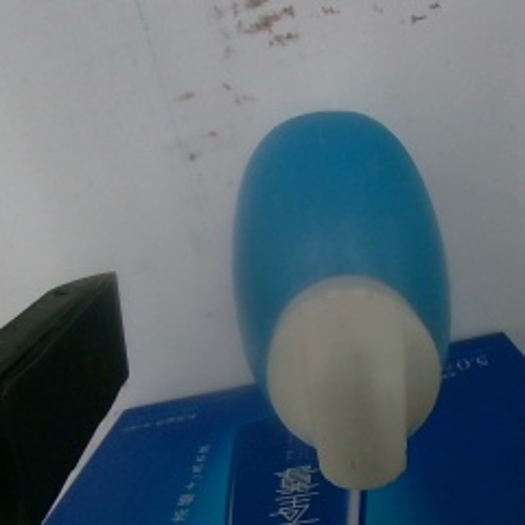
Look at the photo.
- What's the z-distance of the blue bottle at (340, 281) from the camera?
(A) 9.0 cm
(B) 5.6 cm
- A
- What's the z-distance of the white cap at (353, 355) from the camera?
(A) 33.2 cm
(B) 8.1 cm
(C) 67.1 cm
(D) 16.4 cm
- B
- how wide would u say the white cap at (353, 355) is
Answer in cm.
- 3.2 cm
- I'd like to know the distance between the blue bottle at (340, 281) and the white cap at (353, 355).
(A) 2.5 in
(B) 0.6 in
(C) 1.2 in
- B
